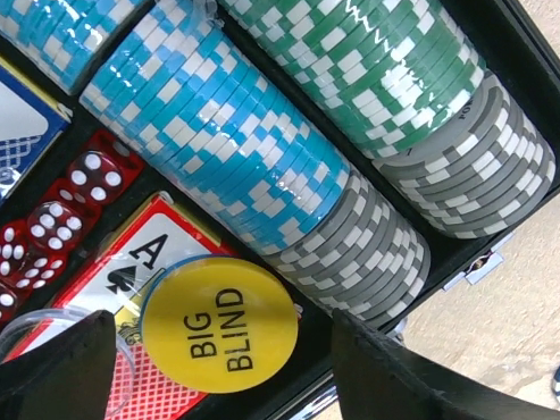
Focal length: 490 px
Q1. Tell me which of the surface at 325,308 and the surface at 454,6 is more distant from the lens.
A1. the surface at 325,308

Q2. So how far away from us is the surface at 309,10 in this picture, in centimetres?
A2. 11.7 cm

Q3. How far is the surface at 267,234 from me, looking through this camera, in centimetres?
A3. 13.8 cm

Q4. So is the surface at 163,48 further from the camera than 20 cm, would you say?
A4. no

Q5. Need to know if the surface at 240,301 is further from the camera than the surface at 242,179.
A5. yes

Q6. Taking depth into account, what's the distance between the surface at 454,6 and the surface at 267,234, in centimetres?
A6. 7.5 cm

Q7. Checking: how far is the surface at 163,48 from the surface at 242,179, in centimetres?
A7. 3.7 cm

